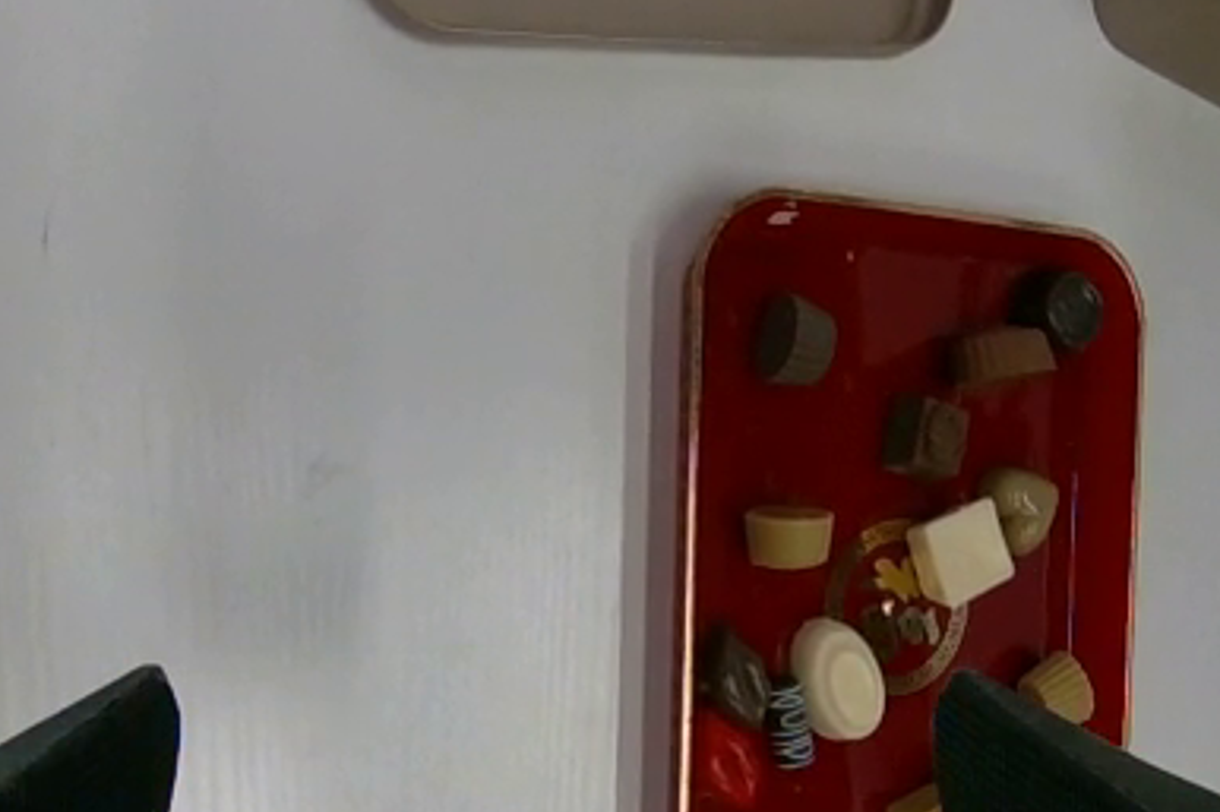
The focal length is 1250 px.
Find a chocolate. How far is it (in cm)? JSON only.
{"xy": [927, 431], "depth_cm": 37.2}
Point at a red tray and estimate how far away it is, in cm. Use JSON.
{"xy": [905, 276], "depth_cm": 38.2}
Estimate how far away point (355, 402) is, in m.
0.318
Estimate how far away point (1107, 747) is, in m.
0.117
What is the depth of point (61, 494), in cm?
29.1
